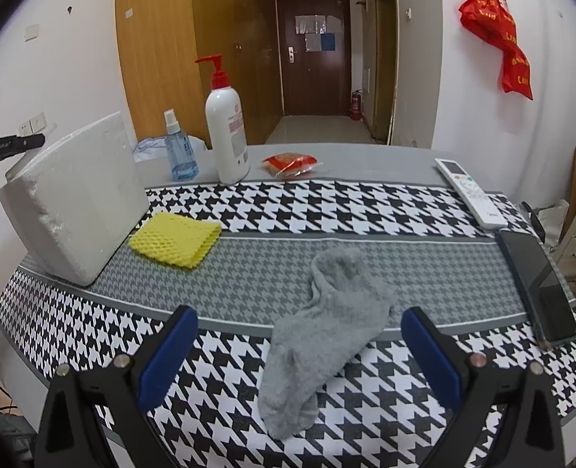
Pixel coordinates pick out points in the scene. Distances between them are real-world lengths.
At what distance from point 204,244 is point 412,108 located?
159.8 centimetres

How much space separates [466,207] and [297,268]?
0.865 feet

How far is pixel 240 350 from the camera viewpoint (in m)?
0.172

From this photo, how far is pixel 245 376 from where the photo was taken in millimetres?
155

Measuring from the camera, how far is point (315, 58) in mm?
2898

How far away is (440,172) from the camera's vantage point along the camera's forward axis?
1.197ft

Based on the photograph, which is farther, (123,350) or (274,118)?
(274,118)

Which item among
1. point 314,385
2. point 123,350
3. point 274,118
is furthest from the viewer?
point 274,118

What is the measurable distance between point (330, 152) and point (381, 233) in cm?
23.4

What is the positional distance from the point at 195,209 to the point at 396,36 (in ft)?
6.645

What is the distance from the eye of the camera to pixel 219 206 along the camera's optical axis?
1.070 ft

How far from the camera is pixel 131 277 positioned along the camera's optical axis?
23.6 cm

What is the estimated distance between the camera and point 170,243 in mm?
254

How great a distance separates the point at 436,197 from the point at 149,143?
1.617 meters

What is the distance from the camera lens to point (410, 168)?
37.6 cm

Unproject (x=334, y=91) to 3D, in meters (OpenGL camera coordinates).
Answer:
(0.675, 2.124, -3.188)

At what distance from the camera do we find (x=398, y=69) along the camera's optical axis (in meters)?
1.432

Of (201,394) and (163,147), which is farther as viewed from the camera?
(163,147)

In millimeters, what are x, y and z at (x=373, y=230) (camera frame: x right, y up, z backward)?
(95, 4, -263)

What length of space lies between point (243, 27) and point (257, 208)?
218.6 centimetres

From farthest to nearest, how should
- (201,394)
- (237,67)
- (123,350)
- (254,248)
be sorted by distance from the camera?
(237,67) > (254,248) > (123,350) > (201,394)

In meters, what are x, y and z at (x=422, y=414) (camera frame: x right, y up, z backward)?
(0.090, -0.123, -0.115)

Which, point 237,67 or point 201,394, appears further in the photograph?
point 237,67
